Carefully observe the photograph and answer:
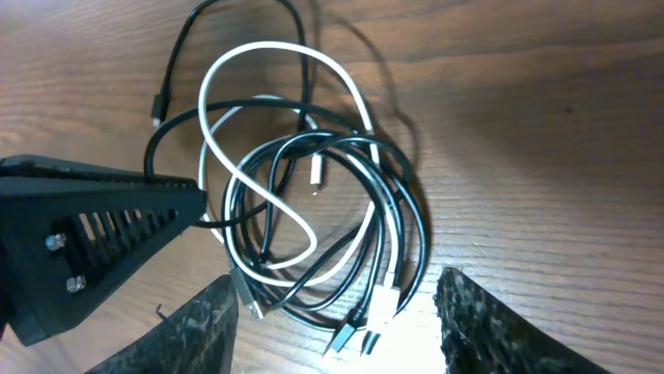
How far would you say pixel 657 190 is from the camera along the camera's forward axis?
142 millimetres

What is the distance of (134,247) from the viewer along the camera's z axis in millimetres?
155

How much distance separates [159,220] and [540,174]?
0.186 meters

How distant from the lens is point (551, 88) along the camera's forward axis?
159 mm

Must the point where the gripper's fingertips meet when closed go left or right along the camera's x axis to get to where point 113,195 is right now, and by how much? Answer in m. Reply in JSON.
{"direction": "left", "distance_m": 0.091}

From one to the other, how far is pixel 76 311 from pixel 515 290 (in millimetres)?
199

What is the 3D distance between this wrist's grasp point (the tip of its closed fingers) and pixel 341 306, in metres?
0.122

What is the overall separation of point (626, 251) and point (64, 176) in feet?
0.824

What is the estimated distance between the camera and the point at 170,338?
0.069m

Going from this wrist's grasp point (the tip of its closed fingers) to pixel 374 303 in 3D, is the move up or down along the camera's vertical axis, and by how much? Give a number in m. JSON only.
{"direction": "down", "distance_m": 0.029}

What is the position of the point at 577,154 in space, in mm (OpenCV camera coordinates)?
(115, -14, 154)

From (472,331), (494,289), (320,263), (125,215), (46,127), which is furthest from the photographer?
(46,127)

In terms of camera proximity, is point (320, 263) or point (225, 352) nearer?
point (225, 352)

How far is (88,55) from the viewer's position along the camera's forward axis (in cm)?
34.1

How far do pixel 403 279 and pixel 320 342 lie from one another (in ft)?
0.235

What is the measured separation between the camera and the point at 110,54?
1.063ft

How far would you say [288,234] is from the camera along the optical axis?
228 mm

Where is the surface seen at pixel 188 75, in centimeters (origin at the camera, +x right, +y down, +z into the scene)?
(-11.5, -9.0, 27.4)

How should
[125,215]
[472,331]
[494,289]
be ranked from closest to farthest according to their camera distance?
[472,331] → [125,215] → [494,289]

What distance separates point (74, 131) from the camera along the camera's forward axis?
0.353m

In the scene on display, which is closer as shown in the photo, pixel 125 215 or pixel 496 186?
pixel 125 215

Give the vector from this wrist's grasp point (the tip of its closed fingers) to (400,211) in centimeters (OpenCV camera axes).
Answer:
(3.9, -2.1, 8.5)

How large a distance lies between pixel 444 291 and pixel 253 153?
0.153 m

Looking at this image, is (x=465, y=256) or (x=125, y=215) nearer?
(x=125, y=215)

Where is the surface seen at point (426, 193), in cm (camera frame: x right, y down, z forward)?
(5.4, 0.5, 18.6)

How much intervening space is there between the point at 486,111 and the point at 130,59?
309 millimetres

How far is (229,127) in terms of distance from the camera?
252mm
